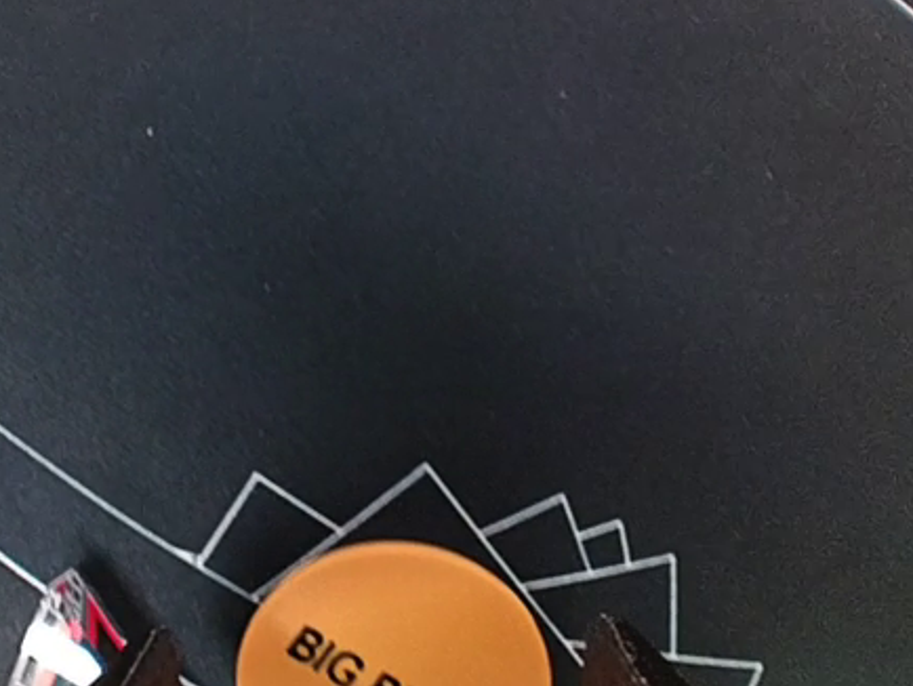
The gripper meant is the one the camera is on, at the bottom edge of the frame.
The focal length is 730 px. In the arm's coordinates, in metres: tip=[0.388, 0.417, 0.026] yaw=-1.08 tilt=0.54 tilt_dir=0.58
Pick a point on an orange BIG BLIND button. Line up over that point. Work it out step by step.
Orange BIG BLIND button: pixel (394, 672)
Spot straight below the gripper: (385, 646)
Gap right in the image ≈ 0.002 m
Gap up in the image ≈ -0.005 m
Image right, in the arm's axes = (cos(yaw), sin(yaw)) = (cos(-1.08), sin(-1.08)) = (0.471, -0.882)
Image up, in the arm's axes = (-sin(yaw), cos(yaw)) = (0.882, 0.471)
Move = gap right × image right + gap up × image up = 0.002 × (0.471, -0.882) + (-0.005) × (0.882, 0.471) = (-0.003, -0.004) m
Goal = tip + move = (0.388, 0.417) + (-0.003, -0.004) = (0.385, 0.413) m
Distance to move = √((-0.003)² + (-0.004)²) = 0.005 m
Lined up before the move (within 0.02 m)? 0.005 < 0.02, so yes
